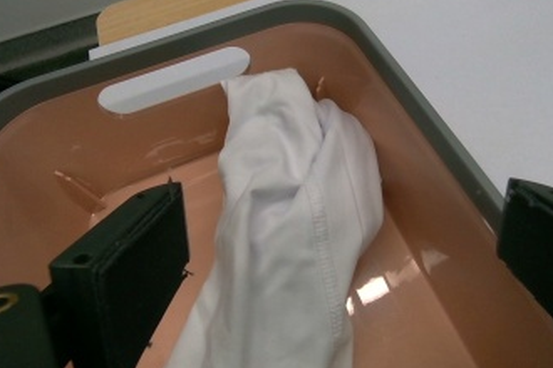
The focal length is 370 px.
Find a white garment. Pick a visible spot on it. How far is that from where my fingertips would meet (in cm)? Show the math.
Where the fingertips would meet: at (336, 199), depth ≈ 11.4 cm
White garment: at (268, 328), depth ≈ 13.3 cm
Ahead = object depth - fingertip depth = 13.3 - 11.4 = 1.9 cm
Right of the fingertips ≈ -2.3 cm
Down from the fingertips ≈ 4.9 cm
Distance = sqrt(ahead^2 + right^2 + down^2) = sqrt(1.9^2 + (-2.3)^2 + 4.9^2) = 5.7 cm
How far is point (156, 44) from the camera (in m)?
0.181
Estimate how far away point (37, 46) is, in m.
1.272
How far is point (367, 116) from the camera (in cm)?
20.0
